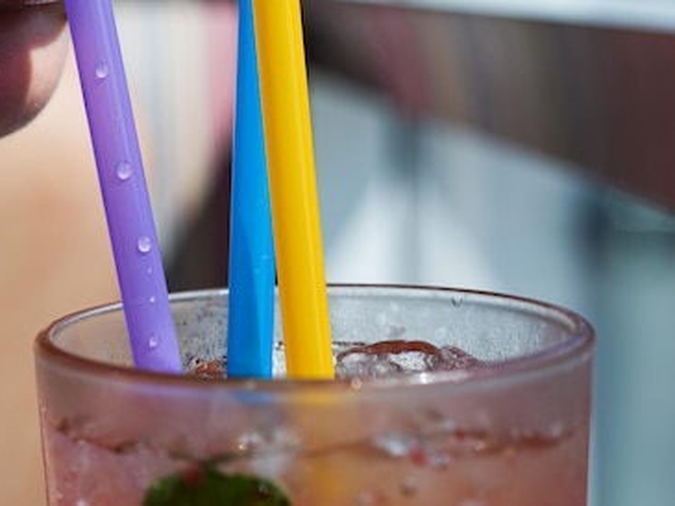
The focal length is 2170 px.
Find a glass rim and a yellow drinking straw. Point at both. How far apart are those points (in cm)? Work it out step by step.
Glass rim: pixel (394, 383), depth ≈ 31.8 cm
Yellow drinking straw: pixel (283, 76), depth ≈ 33.9 cm
Difference across the image ≈ 4.8 cm
Depth difference = 33.9 - 31.8 = 2.1 cm
Distance = √(difference across the image² + depth difference²) = √(4.8² + 2.1²) = 5.2 cm
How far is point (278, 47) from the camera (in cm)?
34.0
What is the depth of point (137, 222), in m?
0.367
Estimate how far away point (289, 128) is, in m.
0.337
